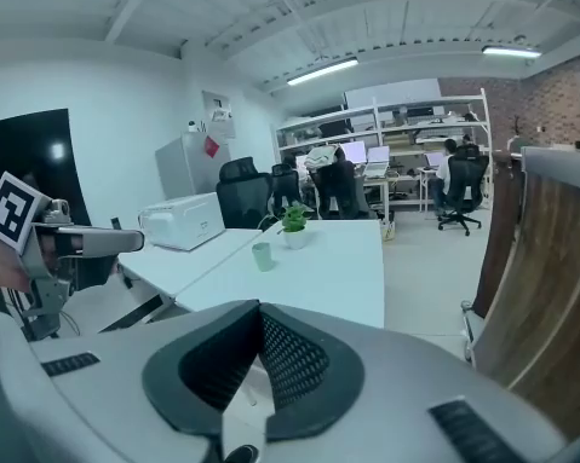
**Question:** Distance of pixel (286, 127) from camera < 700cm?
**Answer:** yep

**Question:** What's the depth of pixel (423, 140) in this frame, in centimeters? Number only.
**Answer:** 243.9

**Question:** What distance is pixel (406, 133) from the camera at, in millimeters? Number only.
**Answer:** 2559

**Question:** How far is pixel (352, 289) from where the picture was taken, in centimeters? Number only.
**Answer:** 49.5

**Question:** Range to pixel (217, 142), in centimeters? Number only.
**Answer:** 142.2

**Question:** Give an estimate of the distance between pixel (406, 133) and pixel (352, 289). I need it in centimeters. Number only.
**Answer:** 322.6

